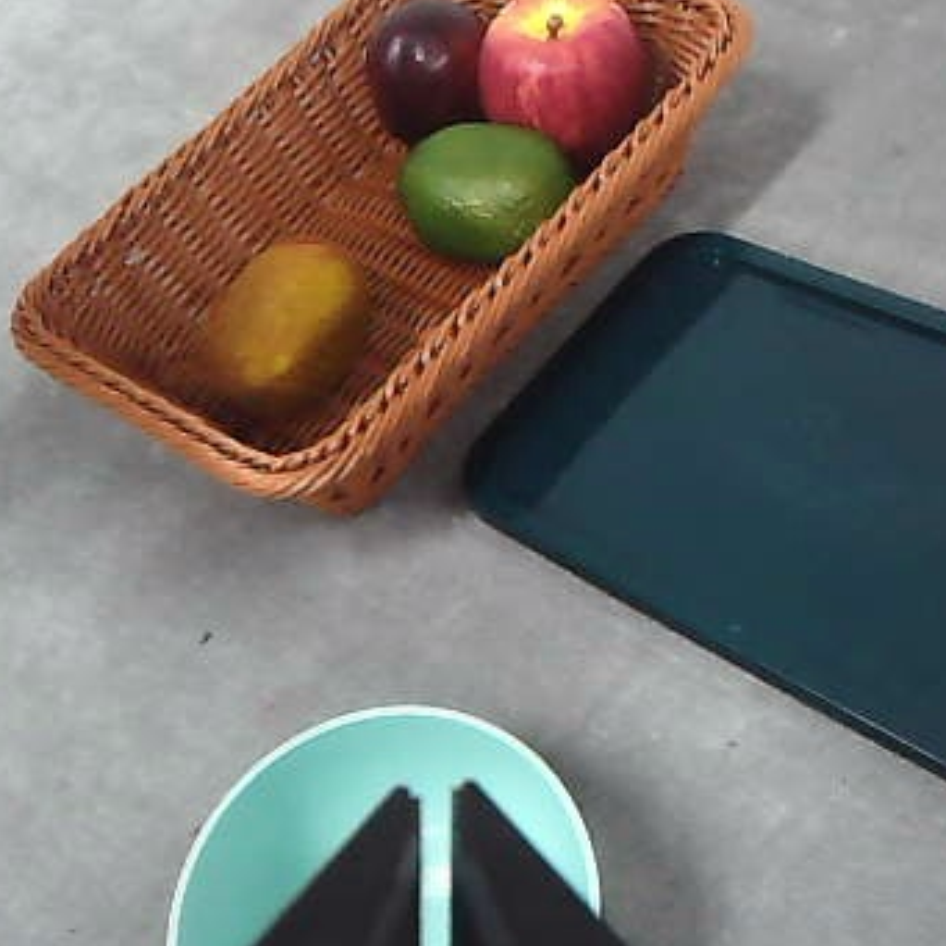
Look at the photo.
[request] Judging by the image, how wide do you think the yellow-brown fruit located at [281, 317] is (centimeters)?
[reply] 6.1 cm
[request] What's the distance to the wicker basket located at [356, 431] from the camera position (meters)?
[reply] 0.429 m
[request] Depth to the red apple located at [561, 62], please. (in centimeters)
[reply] 49.6 cm
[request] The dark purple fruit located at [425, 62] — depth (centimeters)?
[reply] 53.6 cm
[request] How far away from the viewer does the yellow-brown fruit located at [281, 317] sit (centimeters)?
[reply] 48.4 cm
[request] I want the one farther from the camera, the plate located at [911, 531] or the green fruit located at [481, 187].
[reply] the green fruit
